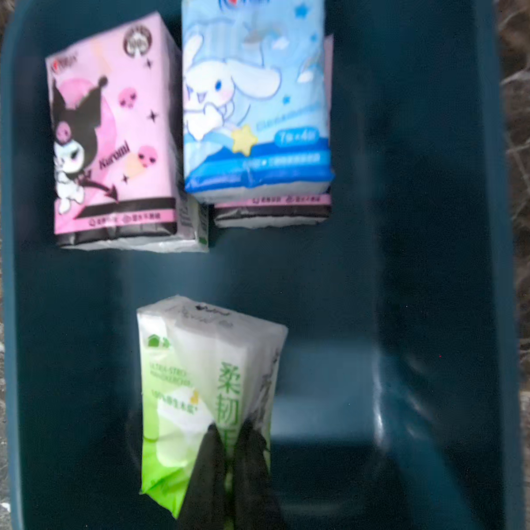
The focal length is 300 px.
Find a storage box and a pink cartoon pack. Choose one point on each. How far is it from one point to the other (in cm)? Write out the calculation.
Storage box: at (387, 285), depth ≈ 14.7 cm
Pink cartoon pack: at (122, 205), depth ≈ 10.9 cm
Gap across the image ≈ 12.1 cm
Depth gap = 14.7 − 10.9 = 3.8 cm
Total distance = √(gap across the image² + depth gap²) = √(12.1² + 3.8²) = 12.7 cm
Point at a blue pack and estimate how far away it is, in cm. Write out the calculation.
Location: (255, 105)
Edges: (183, 102), (325, 97)
Apparent size = √((325 − 183)² + (102 − 97)²) = 142 px
Actual size ≈ 4.9 cm
Distance from the camera = focal length × actual size ÷ apparent size = 300 × 4.9 ÷ 142 = 10.4 cm
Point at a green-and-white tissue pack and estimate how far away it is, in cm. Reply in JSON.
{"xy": [210, 350], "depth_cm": 9.1}
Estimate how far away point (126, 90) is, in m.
0.107
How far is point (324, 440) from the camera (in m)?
0.155
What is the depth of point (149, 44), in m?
0.108
